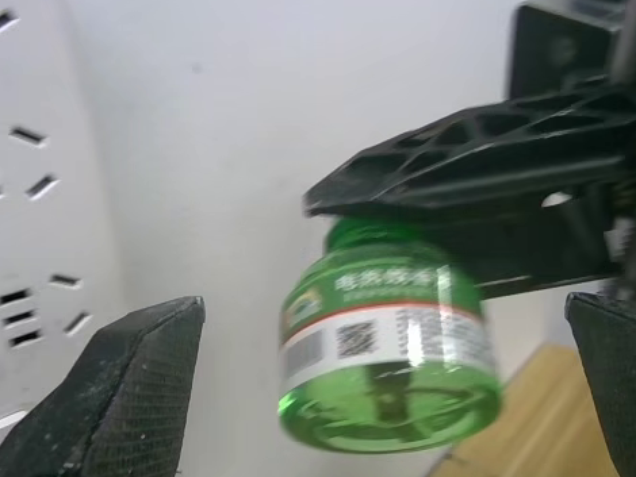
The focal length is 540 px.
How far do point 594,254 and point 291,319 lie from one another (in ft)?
0.257

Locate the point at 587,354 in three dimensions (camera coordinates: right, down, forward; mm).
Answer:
(49, 21, 93)

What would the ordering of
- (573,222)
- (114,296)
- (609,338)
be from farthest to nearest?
(114,296)
(573,222)
(609,338)

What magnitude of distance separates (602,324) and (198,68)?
0.211 m

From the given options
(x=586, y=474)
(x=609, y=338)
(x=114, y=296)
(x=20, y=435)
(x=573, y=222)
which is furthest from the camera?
(x=586, y=474)

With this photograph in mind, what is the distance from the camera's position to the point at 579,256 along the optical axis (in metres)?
0.131

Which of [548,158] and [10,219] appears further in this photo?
[10,219]

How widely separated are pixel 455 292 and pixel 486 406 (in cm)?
2.3

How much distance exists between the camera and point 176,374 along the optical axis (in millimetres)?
87

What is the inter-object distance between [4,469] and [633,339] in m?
0.085

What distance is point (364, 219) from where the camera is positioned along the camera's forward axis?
11.5 centimetres

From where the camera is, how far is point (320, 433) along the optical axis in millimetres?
107

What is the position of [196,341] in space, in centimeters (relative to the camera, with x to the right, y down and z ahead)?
(-2.2, 1.9, 9.7)

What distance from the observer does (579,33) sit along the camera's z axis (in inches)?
5.25

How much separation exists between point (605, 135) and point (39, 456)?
110mm

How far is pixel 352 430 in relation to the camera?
10.6 centimetres

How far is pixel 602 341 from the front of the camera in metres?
0.088

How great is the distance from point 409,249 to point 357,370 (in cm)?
2.8

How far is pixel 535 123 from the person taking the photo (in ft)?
0.356

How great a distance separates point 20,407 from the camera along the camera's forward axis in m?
0.175

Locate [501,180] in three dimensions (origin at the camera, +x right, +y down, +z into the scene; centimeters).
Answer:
(3.8, -1.2, 11.0)

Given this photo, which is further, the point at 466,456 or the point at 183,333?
the point at 466,456

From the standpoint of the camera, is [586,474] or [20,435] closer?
[20,435]
